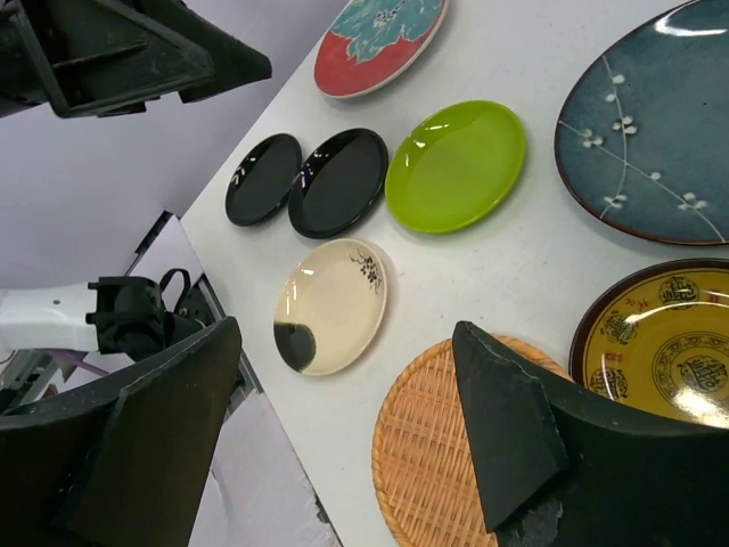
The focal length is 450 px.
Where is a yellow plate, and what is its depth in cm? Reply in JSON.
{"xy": [652, 341], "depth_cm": 30.0}
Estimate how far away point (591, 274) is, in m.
0.342
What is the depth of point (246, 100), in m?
0.765
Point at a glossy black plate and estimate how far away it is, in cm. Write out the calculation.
Pixel: (340, 181)
Opposite edges: (295, 227), (382, 140)
Size in pixels = √((382 − 295)² + (227 − 140)²) = 123 px
Actual size ≈ 14.8 cm
Distance = focal length × actual size ÷ size in pixels = 450 × 14.8 ÷ 123 = 54.1 cm
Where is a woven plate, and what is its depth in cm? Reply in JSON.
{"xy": [426, 490], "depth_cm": 34.2}
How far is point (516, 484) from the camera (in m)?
0.088
